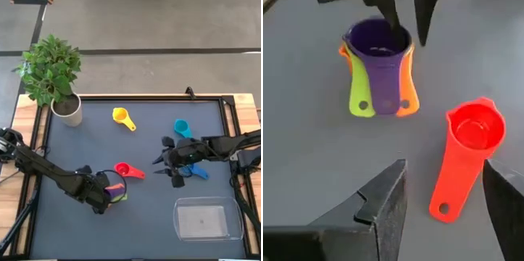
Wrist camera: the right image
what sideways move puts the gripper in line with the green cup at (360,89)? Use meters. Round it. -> Centering the tool tip on the green cup at (360,89) calls for a sideways translation of 0.09 meters left.
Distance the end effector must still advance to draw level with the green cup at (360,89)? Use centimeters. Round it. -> Measured along the approach axis, the fingertips are short of the green cup at (360,89) by 21 centimeters.
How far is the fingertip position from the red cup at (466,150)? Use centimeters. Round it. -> The gap from the gripper tips to the red cup at (466,150) is around 17 centimeters.
